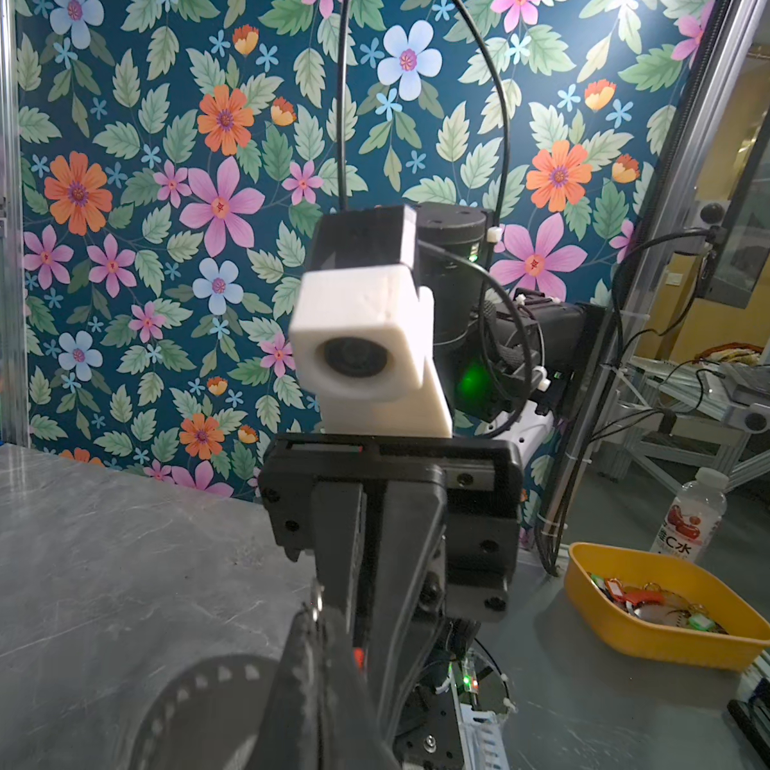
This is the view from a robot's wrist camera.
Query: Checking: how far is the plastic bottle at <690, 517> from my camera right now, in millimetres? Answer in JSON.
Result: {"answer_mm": 734}
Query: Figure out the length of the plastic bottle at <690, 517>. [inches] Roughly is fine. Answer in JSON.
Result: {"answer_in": 6}
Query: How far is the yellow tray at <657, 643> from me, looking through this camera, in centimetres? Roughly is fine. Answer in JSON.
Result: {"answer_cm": 57}
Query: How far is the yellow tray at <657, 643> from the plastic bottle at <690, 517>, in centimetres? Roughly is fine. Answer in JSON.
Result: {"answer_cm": 27}
